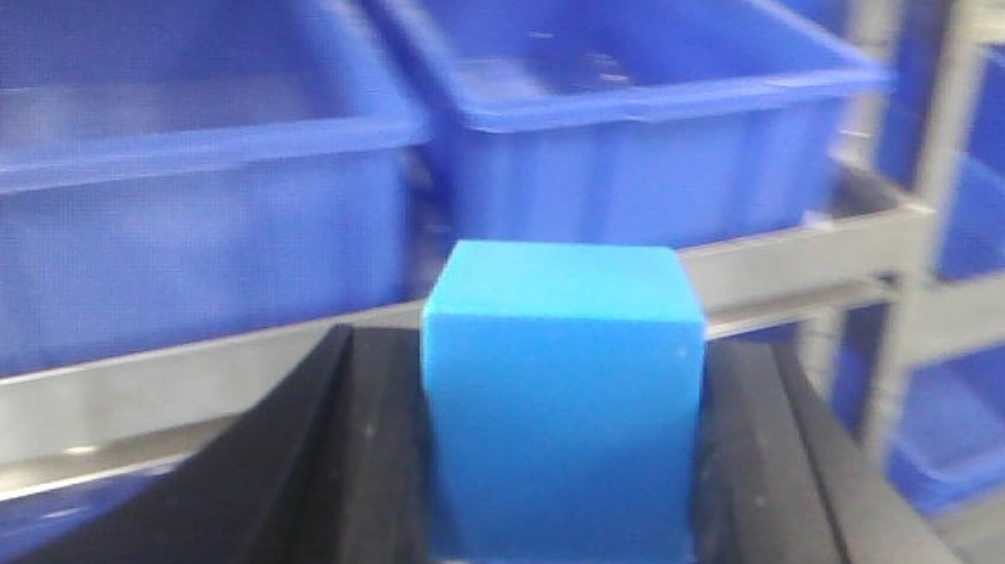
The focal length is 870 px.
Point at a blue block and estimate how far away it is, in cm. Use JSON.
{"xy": [563, 350], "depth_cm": 10.5}
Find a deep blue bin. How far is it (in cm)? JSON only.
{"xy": [205, 114], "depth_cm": 80.6}
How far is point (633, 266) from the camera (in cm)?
12.0
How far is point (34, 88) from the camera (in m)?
0.831
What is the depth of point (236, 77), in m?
0.859
